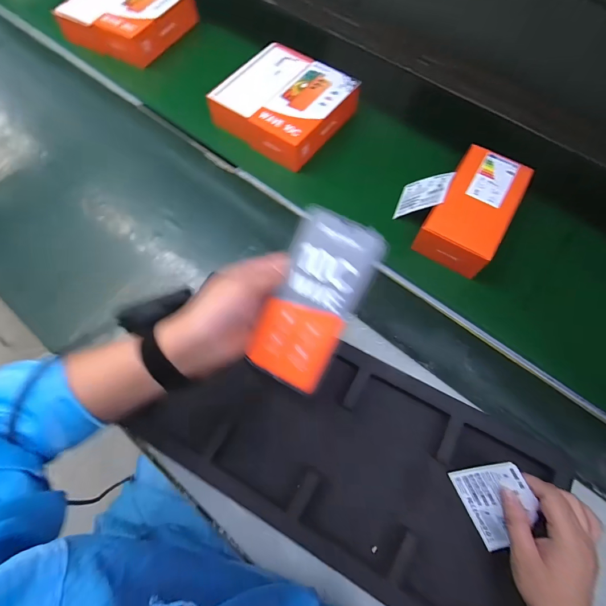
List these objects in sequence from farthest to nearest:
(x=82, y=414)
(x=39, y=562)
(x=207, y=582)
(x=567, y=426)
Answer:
(x=567, y=426) > (x=82, y=414) > (x=207, y=582) > (x=39, y=562)

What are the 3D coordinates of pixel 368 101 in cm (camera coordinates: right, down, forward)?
(33.8, -103.7, 168.8)

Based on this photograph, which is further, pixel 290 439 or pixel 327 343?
pixel 290 439

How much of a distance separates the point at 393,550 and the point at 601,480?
0.247m

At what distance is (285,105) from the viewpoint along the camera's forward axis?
1.801 ft

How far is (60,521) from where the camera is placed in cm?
24.0

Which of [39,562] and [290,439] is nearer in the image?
[39,562]

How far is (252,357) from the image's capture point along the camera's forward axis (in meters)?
0.336

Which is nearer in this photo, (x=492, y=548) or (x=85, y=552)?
(x=85, y=552)

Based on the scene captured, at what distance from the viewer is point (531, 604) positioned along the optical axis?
11.96 inches

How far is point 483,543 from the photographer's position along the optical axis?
0.349 metres

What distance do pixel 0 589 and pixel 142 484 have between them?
41.1 centimetres

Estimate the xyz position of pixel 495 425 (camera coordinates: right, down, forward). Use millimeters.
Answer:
(215, 137, 367)

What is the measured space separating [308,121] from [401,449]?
498 millimetres

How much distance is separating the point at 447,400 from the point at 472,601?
19.9cm

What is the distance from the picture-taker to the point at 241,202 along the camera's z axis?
53.3 centimetres

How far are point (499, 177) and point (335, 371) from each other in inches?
15.41

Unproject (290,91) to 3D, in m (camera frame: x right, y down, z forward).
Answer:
(-0.021, -0.364, 0.566)

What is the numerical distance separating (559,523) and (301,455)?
25.5cm

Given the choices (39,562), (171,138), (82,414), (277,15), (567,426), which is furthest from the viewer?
(277,15)

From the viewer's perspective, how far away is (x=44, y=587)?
16.2 centimetres

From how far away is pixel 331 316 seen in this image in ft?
1.057

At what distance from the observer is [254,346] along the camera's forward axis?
33.5 centimetres
